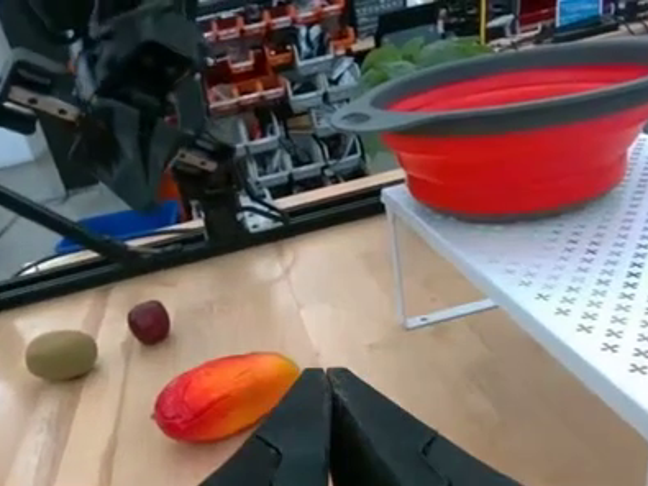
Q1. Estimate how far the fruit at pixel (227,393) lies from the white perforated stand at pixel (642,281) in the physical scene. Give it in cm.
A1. about 27.4 cm

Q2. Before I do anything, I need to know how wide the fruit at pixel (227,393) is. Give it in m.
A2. about 0.058 m

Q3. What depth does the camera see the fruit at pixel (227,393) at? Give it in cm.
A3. about 40.6 cm

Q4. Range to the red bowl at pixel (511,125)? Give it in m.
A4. about 0.279 m

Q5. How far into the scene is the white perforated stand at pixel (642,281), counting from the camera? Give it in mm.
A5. about 253 mm

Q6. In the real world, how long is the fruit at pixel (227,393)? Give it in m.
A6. about 0.118 m

